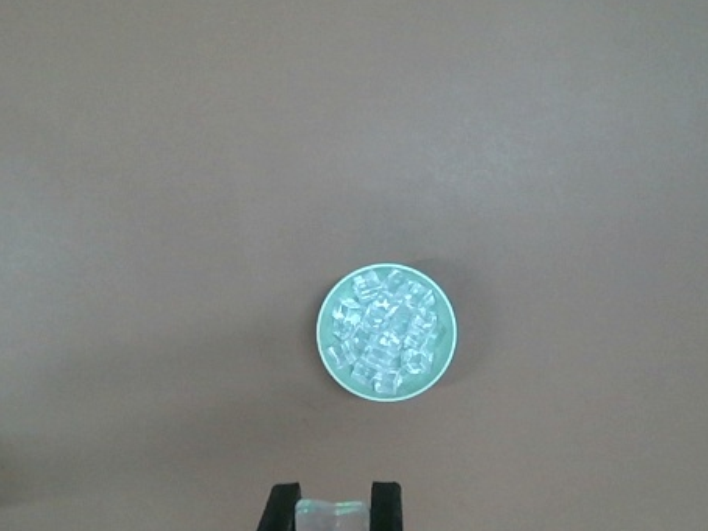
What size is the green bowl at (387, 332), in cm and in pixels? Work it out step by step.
Actual span ~ 13.4 cm
Edges: (317, 333), (457, 333)
Span in pixels = 457 - 317 = 140 px
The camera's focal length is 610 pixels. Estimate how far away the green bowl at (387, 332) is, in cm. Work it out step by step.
Distance from the camera = focal length * actual span / span in pixels = 610 * 13.4 / 140 = 58.4 cm
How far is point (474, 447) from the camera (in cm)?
64.1
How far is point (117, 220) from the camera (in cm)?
62.6
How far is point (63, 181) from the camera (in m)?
0.62
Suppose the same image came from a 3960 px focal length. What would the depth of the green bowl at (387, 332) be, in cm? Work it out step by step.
Distance from the camera = focal length * actual span / span in pixels = 3960 * 13.4 / 140 = 379.0 cm
